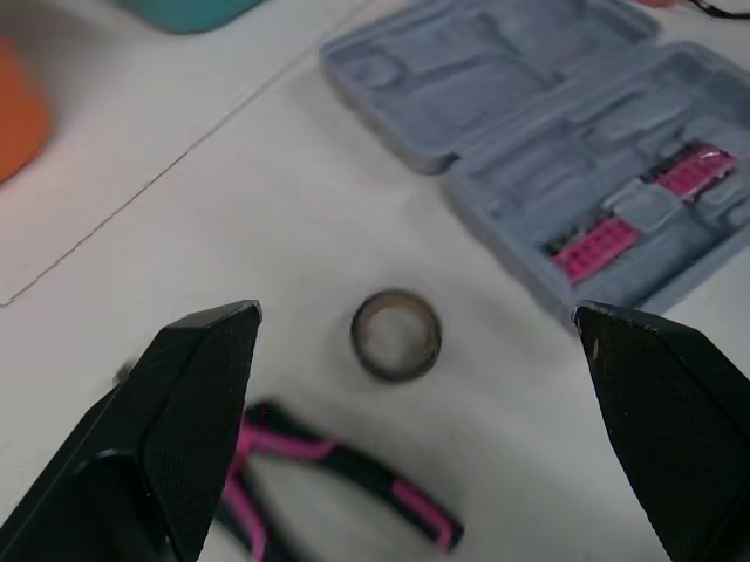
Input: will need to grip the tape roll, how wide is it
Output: 1.8 inches
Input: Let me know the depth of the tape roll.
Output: 8.7 inches
